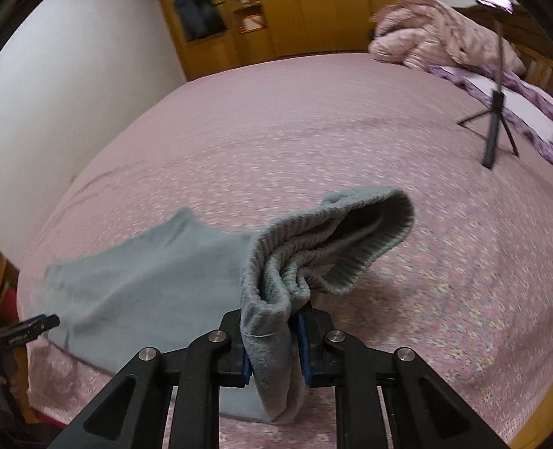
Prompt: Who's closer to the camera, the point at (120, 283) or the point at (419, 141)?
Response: That's the point at (120, 283).

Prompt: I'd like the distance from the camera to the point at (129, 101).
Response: Roughly 203.3 centimetres from the viewpoint.

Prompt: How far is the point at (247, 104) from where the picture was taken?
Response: It's 64.6 centimetres away.

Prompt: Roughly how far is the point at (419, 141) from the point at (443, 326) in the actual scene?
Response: It's about 34.0 centimetres.

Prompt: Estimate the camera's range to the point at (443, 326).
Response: The depth is 15.3 centimetres.

